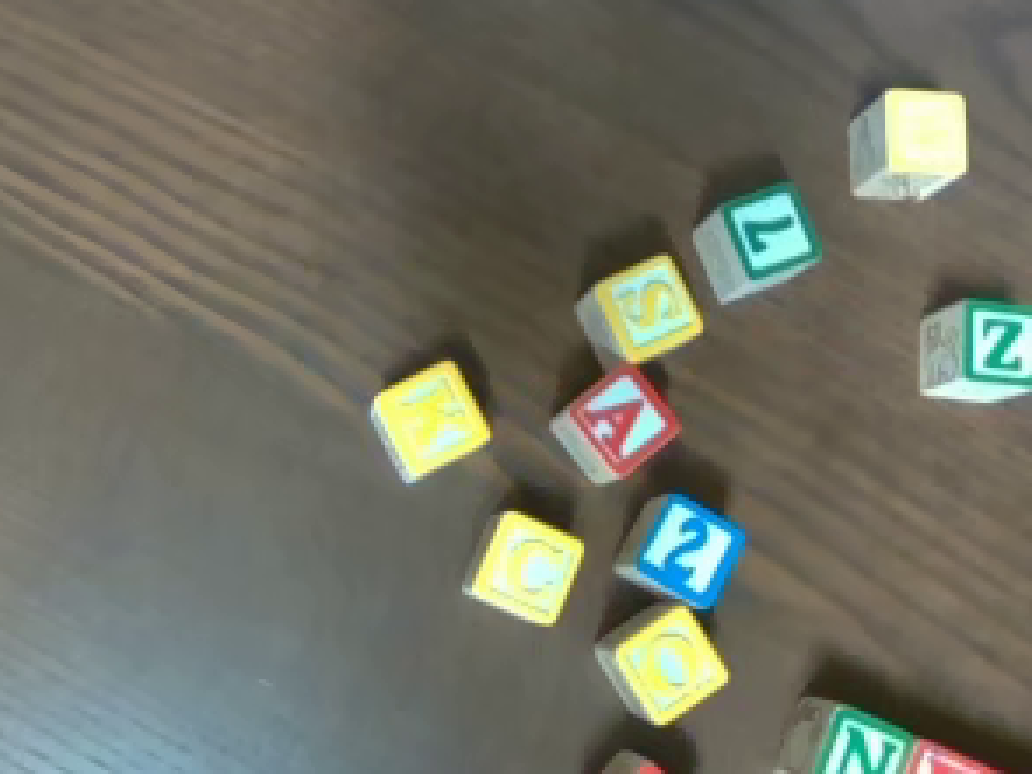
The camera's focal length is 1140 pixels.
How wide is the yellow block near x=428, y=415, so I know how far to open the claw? 34 mm
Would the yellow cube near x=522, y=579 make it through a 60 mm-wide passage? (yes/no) Yes
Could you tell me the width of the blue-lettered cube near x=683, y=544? 36 mm
